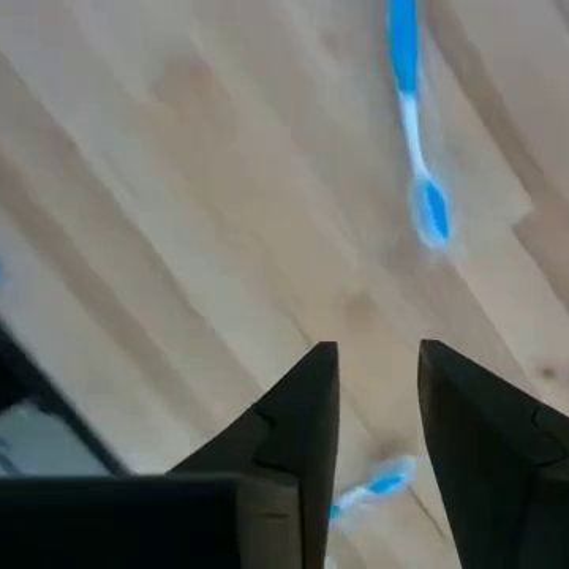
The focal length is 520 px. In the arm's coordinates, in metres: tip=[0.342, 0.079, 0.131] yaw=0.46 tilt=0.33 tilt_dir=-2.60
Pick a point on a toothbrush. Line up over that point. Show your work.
Toothbrush: at (427, 198)
Where the gripper would land: (462, 212)
Offset right in the picture ≈ -0.016 m
Offset up in the picture ≈ 0.006 m
Picture right, in the arm's axes = (cos(yaw), sin(yaw)) = (cos(0.46), sin(0.46)) = (0.896, 0.444)
Picture up, in the arm's axes = (-sin(yaw), cos(yaw)) = (-0.444, 0.896)
Move = offset right * picture right + offset up * picture up = -0.016 * (0.896, 0.444) + 0.006 * (-0.444, 0.896) = (-0.017, -0.002) m
New position = tip + move = (0.342, 0.079) + (-0.017, -0.002) = (0.325, 0.077) m
Length of the move = sqrt((-0.017)^2 + (-0.002)^2) = 0.017 m
Already lined up (within 0.02 m)? 0.017 < 0.02, so yes
